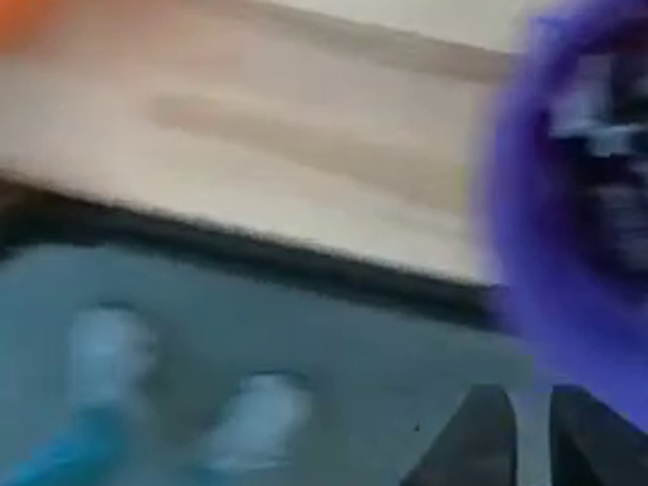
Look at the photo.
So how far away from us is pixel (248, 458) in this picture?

144.2 cm

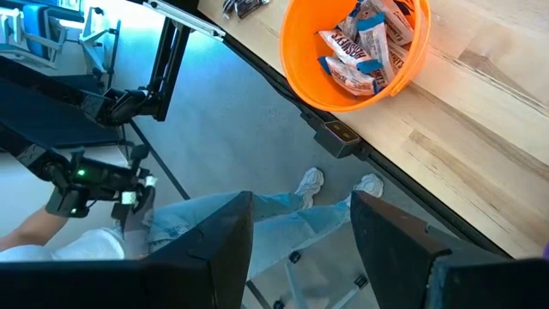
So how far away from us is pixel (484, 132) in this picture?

30.3 cm

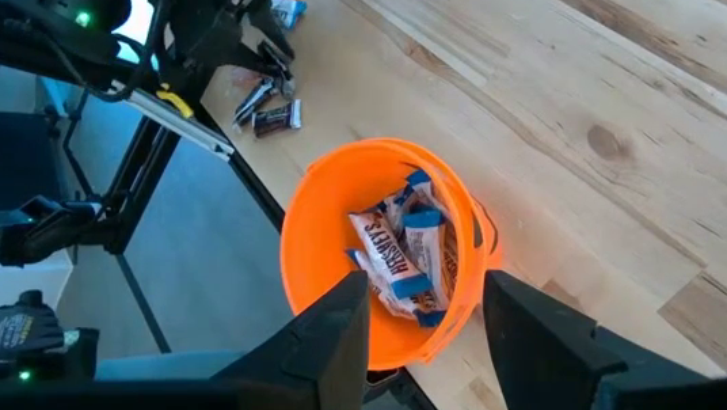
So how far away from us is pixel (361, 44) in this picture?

45.2 cm

